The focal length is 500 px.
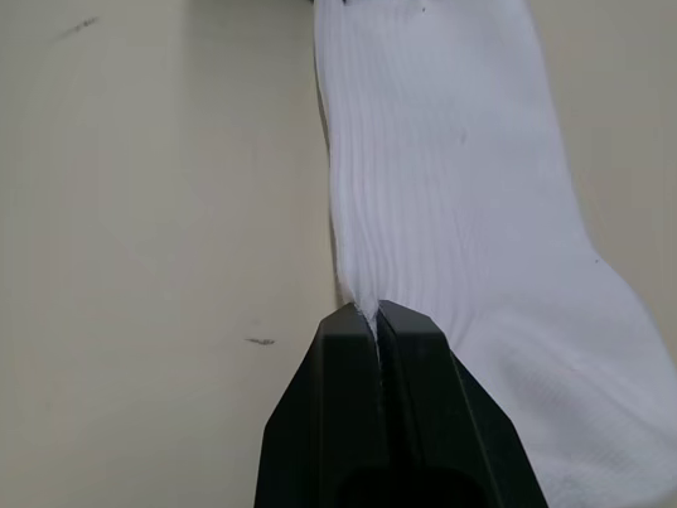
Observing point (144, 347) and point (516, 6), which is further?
point (516, 6)

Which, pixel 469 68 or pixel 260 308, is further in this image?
pixel 469 68

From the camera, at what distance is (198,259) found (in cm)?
11.2

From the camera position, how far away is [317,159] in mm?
129

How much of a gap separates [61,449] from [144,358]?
22 mm

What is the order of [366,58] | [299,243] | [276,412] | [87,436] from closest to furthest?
[276,412] → [87,436] → [299,243] → [366,58]

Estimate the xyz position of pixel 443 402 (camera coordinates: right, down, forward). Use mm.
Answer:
(14, 19, 64)

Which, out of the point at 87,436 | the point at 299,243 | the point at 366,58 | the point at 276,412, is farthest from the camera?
the point at 366,58

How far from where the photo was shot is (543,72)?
168 millimetres

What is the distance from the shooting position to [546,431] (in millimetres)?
95

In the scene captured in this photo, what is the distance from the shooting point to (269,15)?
6.30 inches

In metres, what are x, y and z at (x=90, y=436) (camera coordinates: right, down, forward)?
(-0.047, 0.034, 0.091)

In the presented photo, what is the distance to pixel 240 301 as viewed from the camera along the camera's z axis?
108mm

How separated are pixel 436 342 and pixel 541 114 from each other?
0.371 feet

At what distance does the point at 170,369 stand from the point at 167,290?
0.059 ft

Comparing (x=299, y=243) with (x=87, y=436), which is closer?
(x=87, y=436)

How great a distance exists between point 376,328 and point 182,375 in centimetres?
4.2

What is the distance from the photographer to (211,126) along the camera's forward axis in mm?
132

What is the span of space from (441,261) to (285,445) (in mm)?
69

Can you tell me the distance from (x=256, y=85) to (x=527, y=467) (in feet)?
0.395

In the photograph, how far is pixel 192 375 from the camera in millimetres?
99

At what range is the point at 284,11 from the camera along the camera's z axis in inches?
6.40

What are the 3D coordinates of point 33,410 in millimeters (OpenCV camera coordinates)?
(-58, 30, 91)
